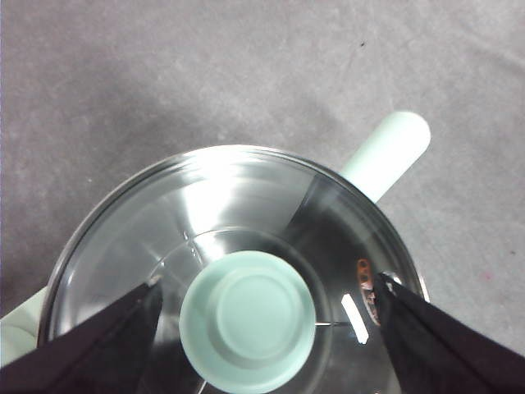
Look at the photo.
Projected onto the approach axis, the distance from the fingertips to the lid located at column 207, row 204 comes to 6.7 centimeters.
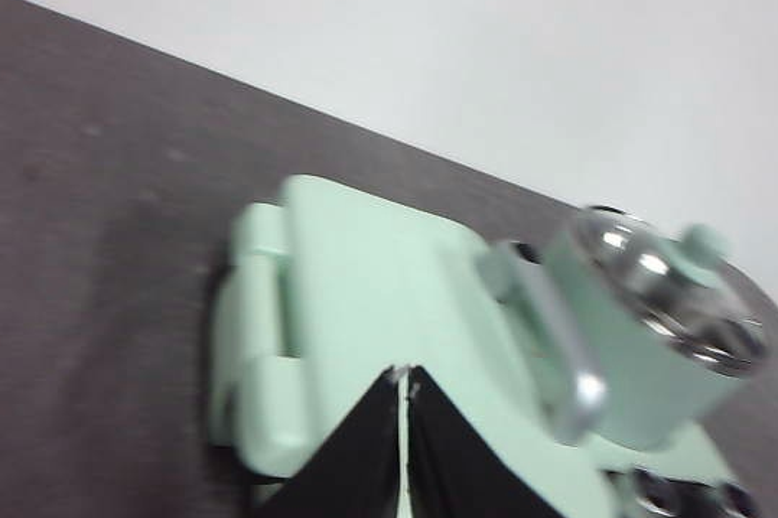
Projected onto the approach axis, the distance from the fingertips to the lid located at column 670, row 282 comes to 29.2 centimeters.
